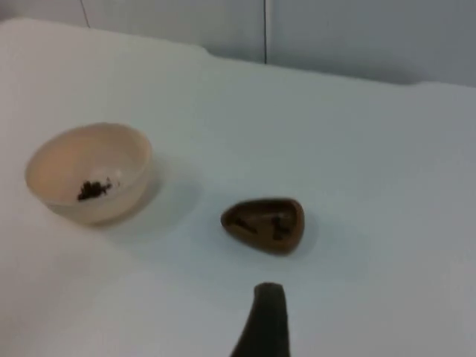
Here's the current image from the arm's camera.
What is the distance between the camera and the cup @ (264, 224)? Answer in cm.
=> 52.6 centimetres
For a two-finger grasp, how wide is the bowl @ (90, 171)? Answer in cm.
=> 13.9 centimetres
Could you tell me the width of the cup @ (264, 224)? Answer in cm.
=> 8.9 centimetres
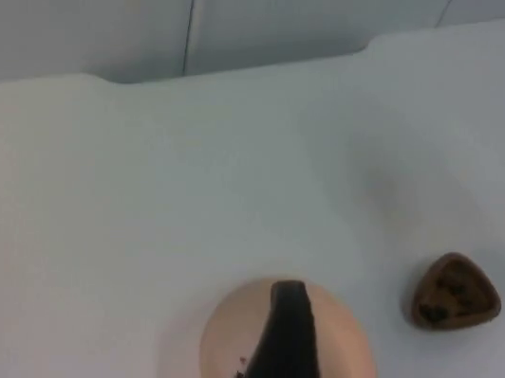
What is the distance between the camera and the cup @ (455, 291)? Answer in cm.
=> 60.2 centimetres
